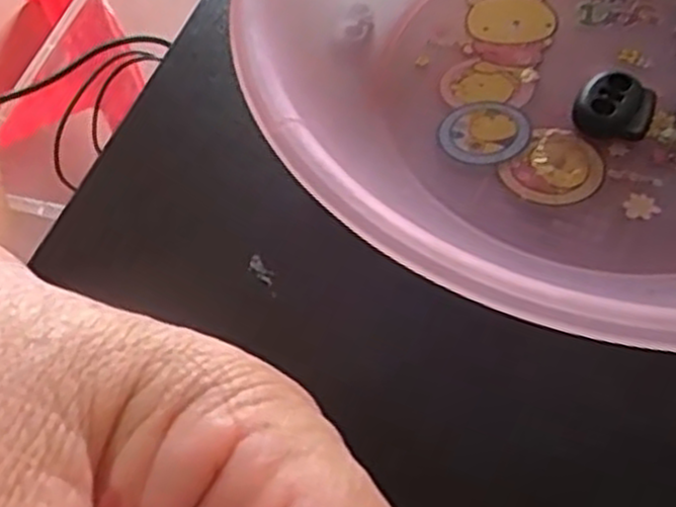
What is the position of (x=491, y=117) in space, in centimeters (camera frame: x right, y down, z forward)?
(4.1, -3.6, 22.0)

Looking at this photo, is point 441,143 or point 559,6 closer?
point 441,143

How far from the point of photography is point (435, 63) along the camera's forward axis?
0.764 ft

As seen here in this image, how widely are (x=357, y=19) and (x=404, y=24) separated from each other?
0.047 ft

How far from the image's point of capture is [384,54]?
0.777ft

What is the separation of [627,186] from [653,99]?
28 millimetres

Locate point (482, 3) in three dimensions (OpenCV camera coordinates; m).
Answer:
(0.043, -0.074, 0.244)

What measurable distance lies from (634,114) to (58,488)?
174 mm

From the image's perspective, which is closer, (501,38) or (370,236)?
(370,236)

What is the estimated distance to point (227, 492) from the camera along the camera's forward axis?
0.306 feet

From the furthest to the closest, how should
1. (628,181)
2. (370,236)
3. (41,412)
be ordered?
(628,181) > (370,236) > (41,412)

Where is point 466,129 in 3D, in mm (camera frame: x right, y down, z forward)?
(34, -33, 217)

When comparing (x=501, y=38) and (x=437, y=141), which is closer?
(x=437, y=141)

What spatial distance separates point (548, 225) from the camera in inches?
7.99

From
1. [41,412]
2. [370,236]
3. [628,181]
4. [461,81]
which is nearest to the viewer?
[41,412]

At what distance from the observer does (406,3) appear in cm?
24.8

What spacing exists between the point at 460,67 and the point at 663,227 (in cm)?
7.1

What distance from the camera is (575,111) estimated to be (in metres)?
0.214

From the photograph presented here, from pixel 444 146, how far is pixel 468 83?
0.023m

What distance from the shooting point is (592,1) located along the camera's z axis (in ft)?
0.802

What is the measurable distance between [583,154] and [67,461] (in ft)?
0.525

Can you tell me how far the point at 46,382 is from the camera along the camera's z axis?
0.098 meters

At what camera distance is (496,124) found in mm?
218
